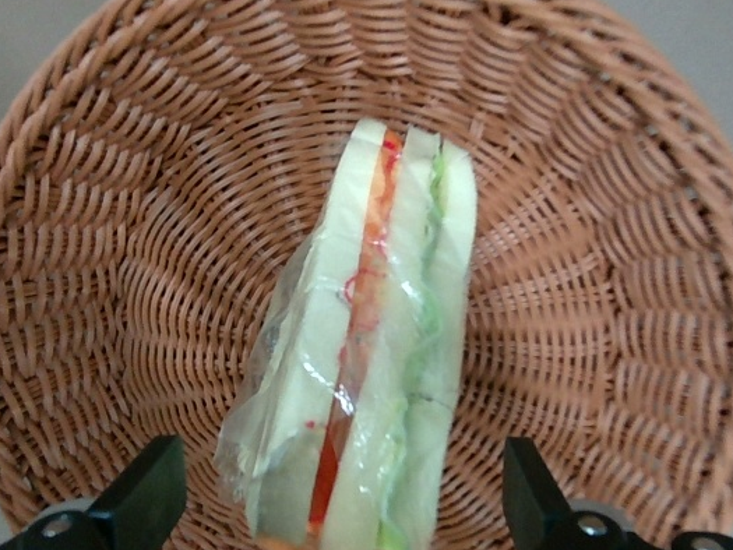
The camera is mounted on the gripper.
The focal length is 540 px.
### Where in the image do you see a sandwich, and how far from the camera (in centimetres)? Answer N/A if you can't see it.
(x=373, y=374), 13cm

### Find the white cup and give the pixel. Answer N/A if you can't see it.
N/A

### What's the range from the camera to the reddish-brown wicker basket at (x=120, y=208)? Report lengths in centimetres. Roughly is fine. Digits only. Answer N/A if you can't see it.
23

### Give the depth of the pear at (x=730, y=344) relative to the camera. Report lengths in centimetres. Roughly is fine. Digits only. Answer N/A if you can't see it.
N/A

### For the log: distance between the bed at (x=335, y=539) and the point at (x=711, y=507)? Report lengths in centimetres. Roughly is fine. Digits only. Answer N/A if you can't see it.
N/A

